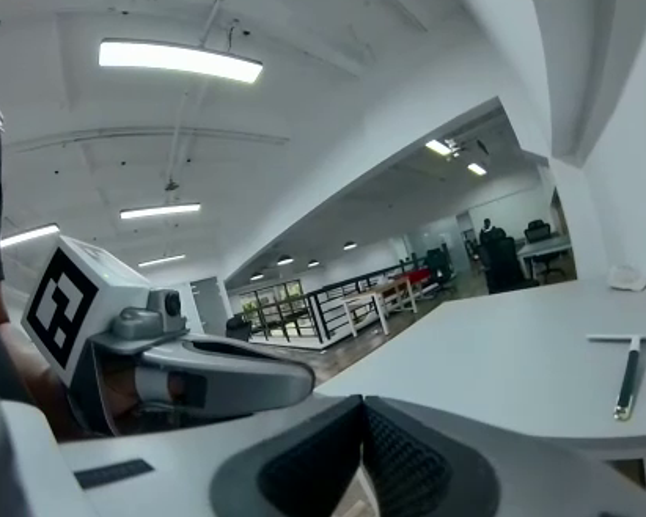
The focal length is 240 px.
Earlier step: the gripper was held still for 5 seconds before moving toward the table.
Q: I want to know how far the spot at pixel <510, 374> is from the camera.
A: about 0.38 m
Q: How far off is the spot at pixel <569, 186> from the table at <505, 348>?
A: about 1.50 m
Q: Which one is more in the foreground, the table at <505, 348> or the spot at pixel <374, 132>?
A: the table at <505, 348>
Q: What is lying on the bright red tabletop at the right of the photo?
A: The tabletop is white, not red; a T-shaped tool lies on it.
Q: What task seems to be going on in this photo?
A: Someone seems to be using hand-held grippers at a white table, perhaps to handle the T-shaped tool lying on it.
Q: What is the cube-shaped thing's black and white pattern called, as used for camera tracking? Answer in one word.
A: Marker
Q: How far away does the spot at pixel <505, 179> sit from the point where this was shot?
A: about 4.29 m
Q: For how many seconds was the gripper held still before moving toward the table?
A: The gripper was held still for 5 seconds.
